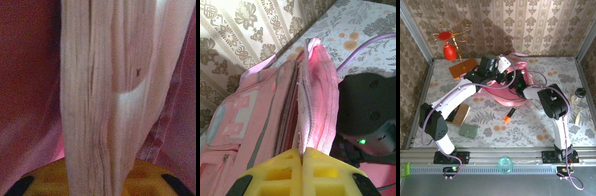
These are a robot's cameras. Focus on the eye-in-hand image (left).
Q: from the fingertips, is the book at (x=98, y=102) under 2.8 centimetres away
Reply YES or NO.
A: NO.
